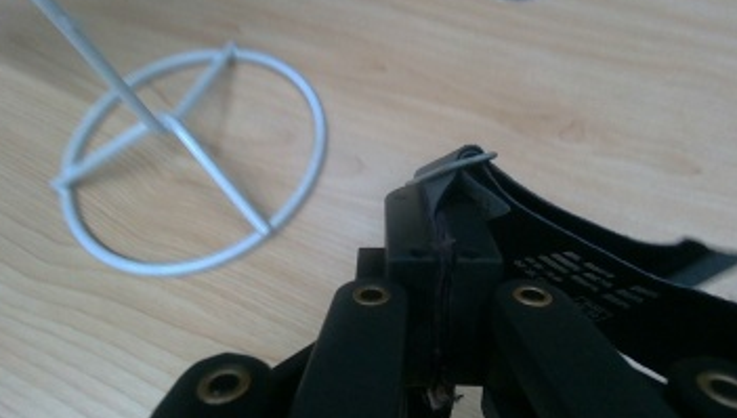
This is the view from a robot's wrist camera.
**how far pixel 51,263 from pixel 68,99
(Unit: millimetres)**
Estimated: 105 millimetres.

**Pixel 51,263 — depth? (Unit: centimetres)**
I'd estimate 21.7 centimetres.

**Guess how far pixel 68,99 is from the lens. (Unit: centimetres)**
26.7 centimetres from the camera.

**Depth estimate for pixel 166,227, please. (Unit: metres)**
About 0.220 metres.

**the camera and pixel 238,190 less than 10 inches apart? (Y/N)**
Y.

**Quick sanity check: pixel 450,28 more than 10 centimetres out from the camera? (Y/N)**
Y.

